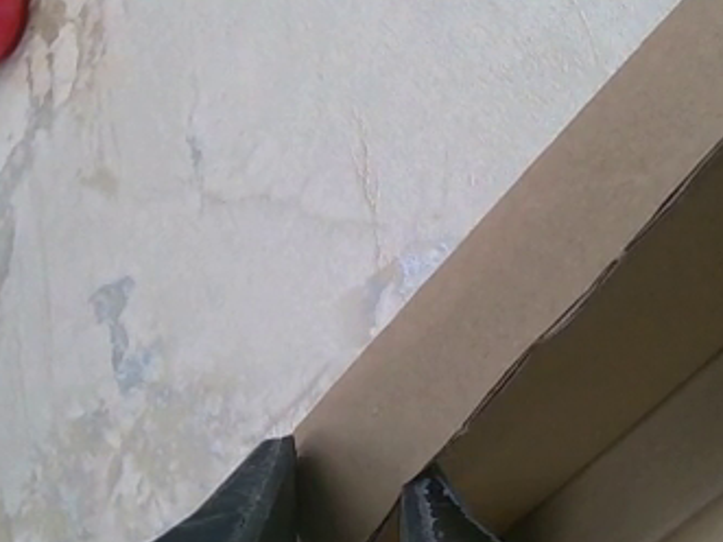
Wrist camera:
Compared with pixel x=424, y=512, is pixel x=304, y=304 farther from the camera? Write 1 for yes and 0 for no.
1

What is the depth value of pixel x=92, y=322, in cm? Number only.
40.9

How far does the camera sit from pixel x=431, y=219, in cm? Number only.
29.7

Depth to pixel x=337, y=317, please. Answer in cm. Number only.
31.7

